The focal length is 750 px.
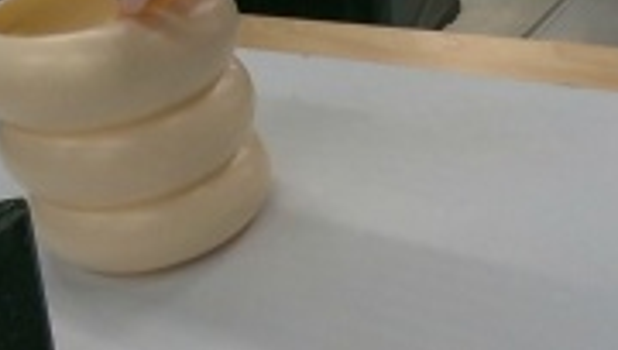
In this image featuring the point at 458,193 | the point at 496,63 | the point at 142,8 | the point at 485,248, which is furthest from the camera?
the point at 496,63

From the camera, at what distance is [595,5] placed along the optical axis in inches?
92.20

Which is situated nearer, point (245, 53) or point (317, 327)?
point (317, 327)

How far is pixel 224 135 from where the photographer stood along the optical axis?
0.954ft

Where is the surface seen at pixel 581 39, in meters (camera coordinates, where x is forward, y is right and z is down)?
(2.136, 0.789, -0.390)

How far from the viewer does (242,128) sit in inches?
11.71

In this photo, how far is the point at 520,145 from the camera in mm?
343

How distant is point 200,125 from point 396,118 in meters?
0.132

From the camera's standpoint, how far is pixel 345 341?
0.252 metres

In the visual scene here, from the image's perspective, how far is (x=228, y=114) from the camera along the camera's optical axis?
0.290 metres

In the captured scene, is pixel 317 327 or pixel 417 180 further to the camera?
pixel 417 180

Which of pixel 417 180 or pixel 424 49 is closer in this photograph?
pixel 417 180

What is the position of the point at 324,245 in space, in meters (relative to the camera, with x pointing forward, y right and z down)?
(0.301, 0.007, 0.029)

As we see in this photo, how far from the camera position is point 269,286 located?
0.284m

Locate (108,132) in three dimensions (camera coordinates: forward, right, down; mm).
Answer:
(272, -70, -15)

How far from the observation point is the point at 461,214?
0.305 m

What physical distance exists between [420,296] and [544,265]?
4.8 centimetres

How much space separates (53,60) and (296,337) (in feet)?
0.407

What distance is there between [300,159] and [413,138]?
56 mm

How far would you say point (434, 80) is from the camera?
41.6cm

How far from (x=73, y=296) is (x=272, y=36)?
0.314 metres

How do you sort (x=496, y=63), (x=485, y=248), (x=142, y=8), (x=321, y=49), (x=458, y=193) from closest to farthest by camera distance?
(x=142, y=8) → (x=485, y=248) → (x=458, y=193) → (x=496, y=63) → (x=321, y=49)

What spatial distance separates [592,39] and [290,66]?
1893 millimetres
